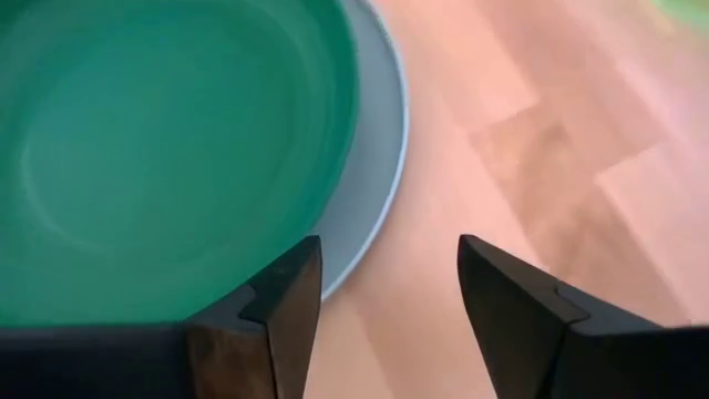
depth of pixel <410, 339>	180 mm
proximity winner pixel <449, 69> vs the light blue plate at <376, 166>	the light blue plate at <376, 166>
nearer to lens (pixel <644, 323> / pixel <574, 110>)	pixel <644, 323>
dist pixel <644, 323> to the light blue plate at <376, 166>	135 mm
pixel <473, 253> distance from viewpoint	93 mm
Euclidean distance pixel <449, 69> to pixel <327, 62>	76 mm
